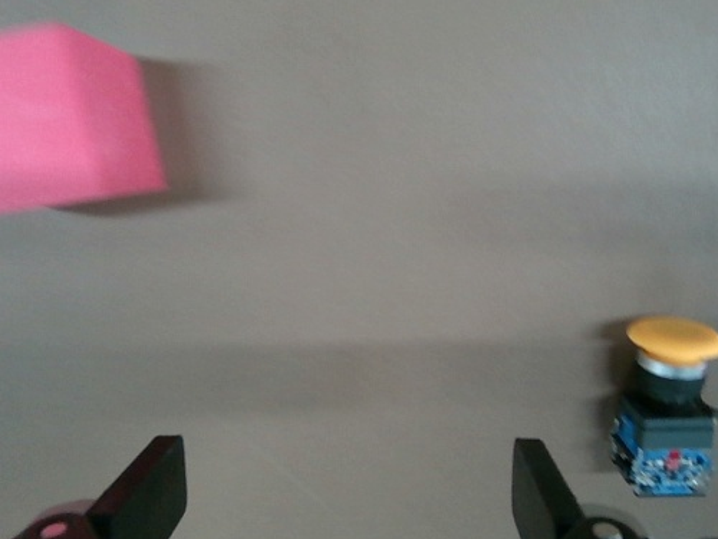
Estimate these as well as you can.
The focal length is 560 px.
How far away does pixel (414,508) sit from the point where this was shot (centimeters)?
28.6
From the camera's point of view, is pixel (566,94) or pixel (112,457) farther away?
pixel (112,457)
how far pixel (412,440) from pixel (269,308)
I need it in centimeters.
9.7
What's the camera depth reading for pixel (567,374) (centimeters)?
26.8
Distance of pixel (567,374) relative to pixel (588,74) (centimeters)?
14.0
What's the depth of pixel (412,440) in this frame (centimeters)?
27.8
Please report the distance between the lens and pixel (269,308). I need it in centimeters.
26.7
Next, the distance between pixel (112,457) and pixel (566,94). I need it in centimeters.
28.0
